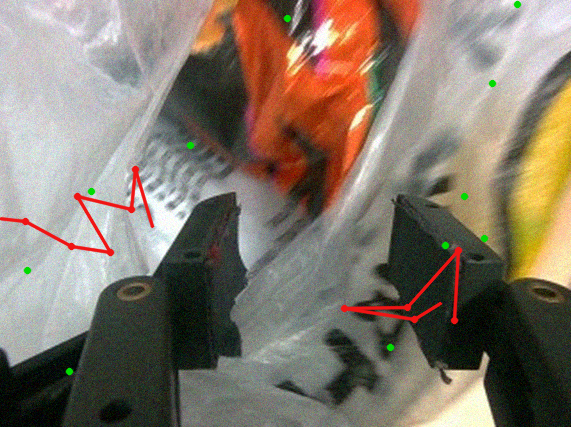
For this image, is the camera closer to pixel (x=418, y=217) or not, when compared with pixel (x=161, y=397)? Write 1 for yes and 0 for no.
0
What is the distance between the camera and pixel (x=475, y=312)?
7.6 cm
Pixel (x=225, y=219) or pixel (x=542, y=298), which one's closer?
Pixel (x=542, y=298)
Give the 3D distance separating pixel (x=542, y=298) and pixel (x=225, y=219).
6.7 cm
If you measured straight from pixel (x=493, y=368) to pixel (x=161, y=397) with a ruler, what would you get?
6.0 cm
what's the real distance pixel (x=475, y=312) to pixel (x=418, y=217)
2.5 cm
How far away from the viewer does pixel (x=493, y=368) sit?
7.3 cm
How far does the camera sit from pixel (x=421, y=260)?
8.8 cm
